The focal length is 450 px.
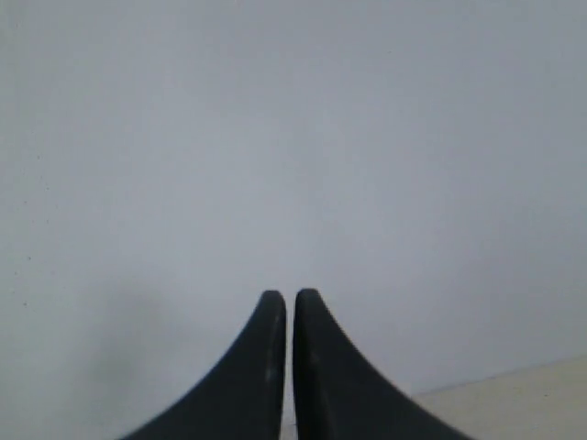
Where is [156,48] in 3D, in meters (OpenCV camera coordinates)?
(-0.193, -0.219, 0.649)

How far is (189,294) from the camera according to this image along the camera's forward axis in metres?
0.687

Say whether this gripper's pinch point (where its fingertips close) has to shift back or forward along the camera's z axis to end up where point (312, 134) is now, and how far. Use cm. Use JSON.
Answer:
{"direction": "forward", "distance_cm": 53.3}

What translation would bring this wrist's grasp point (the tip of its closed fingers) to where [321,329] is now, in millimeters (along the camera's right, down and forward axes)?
(7, -5, -26)

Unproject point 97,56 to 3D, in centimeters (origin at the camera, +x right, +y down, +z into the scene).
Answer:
(-27.9, -20.8, 65.5)

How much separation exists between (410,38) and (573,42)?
0.222 meters

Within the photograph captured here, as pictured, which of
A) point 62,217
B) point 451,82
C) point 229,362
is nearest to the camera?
point 229,362

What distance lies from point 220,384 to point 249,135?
0.597 meters

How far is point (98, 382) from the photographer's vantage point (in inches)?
27.96

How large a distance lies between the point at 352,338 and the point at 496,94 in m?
0.408

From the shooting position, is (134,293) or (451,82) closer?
(451,82)

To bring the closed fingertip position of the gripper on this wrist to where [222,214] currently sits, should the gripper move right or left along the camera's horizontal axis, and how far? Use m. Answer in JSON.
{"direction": "left", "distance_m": 0.103}

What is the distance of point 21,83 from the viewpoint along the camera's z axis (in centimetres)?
66.7

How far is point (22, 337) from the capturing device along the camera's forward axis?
0.711m

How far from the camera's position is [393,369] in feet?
2.236

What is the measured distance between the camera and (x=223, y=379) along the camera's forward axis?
0.254 ft

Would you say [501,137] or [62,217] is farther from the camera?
[62,217]

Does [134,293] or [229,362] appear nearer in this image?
[229,362]

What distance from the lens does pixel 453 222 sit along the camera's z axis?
658 mm

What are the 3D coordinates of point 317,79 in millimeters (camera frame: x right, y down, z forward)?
(36, -174, 644)

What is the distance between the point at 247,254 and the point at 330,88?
272mm

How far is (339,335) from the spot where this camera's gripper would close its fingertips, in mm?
32

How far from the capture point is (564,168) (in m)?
0.644

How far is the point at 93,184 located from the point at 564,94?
68.7 centimetres

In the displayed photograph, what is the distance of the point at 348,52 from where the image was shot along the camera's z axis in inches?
25.10

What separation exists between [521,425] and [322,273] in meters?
0.312

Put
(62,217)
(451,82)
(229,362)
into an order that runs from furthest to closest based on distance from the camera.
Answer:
(62,217)
(451,82)
(229,362)
